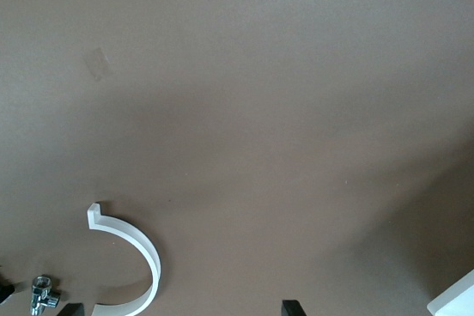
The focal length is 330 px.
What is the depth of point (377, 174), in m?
0.396
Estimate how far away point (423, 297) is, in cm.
46.7
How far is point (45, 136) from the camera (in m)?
0.384
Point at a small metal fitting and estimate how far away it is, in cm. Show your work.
Position in the image: (44, 297)
Edge pixels: (32, 295), (59, 295)
Span in pixels = 59 − 32 = 27 px
True span ≈ 3.5 cm
Distance = focal length × true span / span in pixels = 330 × 3.5 / 27 = 42.8 cm
